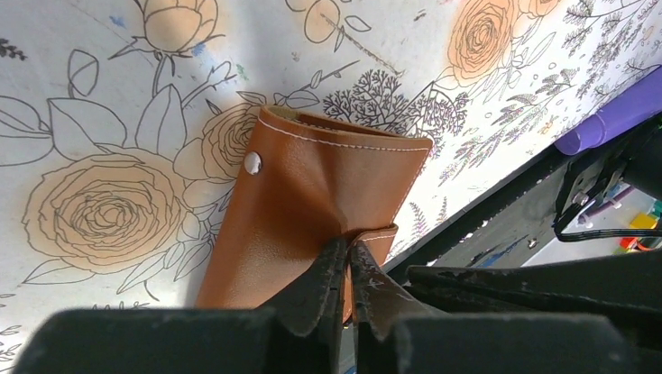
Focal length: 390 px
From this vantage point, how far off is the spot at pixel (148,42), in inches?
3.6 in
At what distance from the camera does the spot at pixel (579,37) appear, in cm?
19.7 cm
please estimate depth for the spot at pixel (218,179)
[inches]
4.9 in
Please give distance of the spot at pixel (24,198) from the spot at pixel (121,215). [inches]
0.9 in
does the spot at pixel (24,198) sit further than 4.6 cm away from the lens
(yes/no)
yes
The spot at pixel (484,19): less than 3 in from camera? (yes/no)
no
